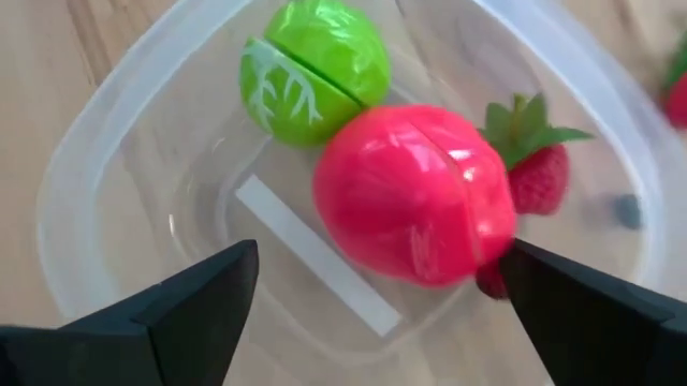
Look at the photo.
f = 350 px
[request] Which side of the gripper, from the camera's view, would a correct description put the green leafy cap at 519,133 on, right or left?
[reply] right
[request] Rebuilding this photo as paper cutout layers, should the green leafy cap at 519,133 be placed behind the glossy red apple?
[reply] yes
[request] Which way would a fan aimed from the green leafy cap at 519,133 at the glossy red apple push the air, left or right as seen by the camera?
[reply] left
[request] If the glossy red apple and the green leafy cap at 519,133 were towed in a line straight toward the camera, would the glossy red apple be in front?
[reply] yes
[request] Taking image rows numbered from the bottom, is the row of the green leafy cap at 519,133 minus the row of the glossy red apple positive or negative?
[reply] positive
